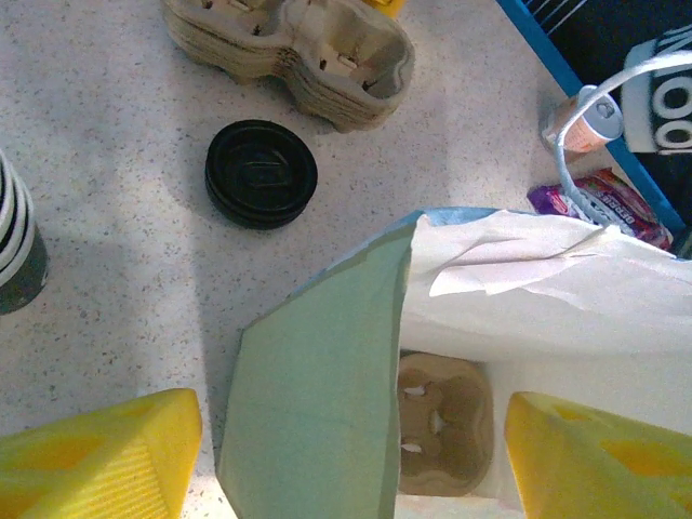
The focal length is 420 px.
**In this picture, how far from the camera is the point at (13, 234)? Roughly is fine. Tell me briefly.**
The camera is 191 millimetres from the point at (13, 234).

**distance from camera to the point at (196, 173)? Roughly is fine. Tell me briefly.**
The camera is 360 millimetres from the point at (196, 173).

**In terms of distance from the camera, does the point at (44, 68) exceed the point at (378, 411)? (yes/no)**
yes

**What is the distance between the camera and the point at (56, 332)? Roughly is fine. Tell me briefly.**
It's 291 millimetres away.

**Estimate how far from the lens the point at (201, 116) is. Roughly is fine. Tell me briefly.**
It's 376 millimetres away.

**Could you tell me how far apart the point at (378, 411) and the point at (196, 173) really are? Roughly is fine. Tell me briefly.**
roughly 310 millimetres

